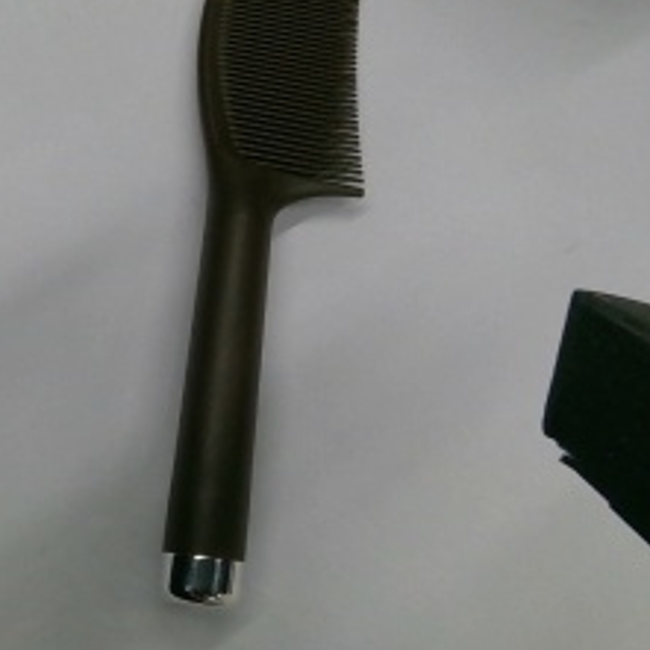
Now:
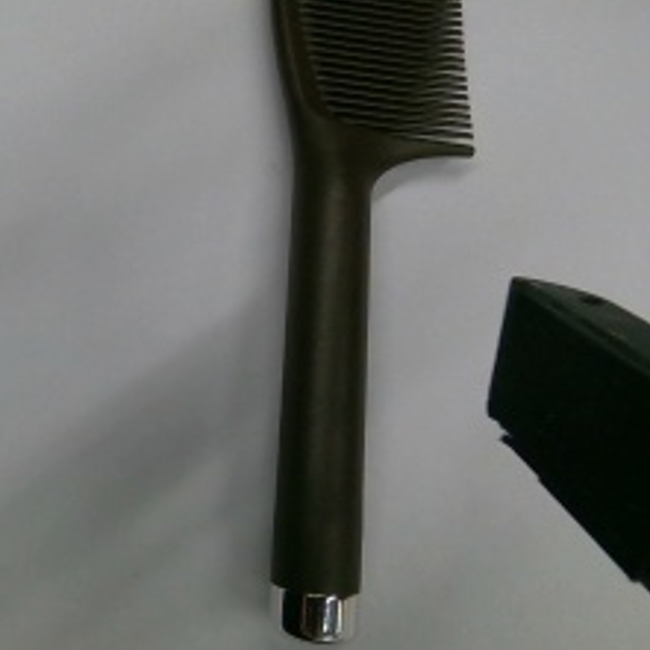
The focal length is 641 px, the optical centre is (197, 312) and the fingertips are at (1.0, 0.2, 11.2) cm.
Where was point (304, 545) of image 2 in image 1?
[193, 515]
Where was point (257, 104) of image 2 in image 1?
[183, 150]
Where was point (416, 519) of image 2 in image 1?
[309, 512]
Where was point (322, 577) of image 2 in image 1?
[207, 541]
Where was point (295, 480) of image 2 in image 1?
[188, 454]
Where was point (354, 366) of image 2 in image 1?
[247, 361]
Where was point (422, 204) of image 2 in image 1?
[320, 239]
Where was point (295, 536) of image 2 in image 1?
[186, 508]
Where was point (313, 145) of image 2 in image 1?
[224, 179]
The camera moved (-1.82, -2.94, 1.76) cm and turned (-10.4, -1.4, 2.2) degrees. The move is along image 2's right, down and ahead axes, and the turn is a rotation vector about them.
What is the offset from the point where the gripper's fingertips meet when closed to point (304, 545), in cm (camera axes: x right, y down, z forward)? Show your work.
In image 1: (193, 515)
Lens distortion: small
Corrected for the turn = (193, 515) rotated by (10.4, 1.4, -2.2) degrees = (214, 392)
Disparity in y = 392 − 545 = -153 px
Pixels from centre = 392 − 312 = 80 px
Depth = (focal length × move down − pixels from centre × move ahead) ÷ disparity = (641 × (-2.94) − 80 × 1.76) ÷ (-153) = (-1884.54 − 140.8) ÷ (-153) = -2025.34 ÷ (-153) = 13.2 cm
Right of the camera = (x − centre x) × depth ÷ focal length = (304 − 197) × 13.2 ÷ 641 = 2.2 cm
Down from the camera = (y − centre y) × depth ÷ focal length = (545 − 312) × 13.2 ÷ 641 = 4.8 cm
Offset = (right, down, depth) − fingertips = (2.2, 4.8, 13.2) − (1.0, 0.2, 11.2) = (1.2, 4.6, 2.0) cm
Would closing now pinch that exact spot? no
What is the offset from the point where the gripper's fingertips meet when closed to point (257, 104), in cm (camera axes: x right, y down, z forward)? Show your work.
In image 1: (183, 150)
Lens distortion: small
Corrected for the turn = (183, 150) rotated by (10.4, 1.4, -2.2) degrees = (189, 19)
Disparity in y = 19 − 104 = -85 px
Pixels from centre = 19 − 312 = -293 px
Depth = (focal length × move down − pixels from centre × move ahead) ÷ disparity = (641 × (-2.94) − (-293) × 1.76) ÷ (-85) = (-1884.54 − (-515.68)) ÷ (-85) = -1368.86 ÷ (-85) = 16.1 cm
Right of the camera = (x − centre x) × depth ÷ focal length = (257 − 197) × 16.1 ÷ 641 = 1.5 cm
Down from the camera = (y − centre y) × depth ÷ focal length = (104 − 312) × 16.1 ÷ 641 = -5.2 cm
Offset = (right, down, depth) − fingertips = (1.5, -5.2, 16.1) − (1.0, 0.2, 11.2) = (0.5, -5.4, 4.9) cm
Would closing now pinch that exact spot? no
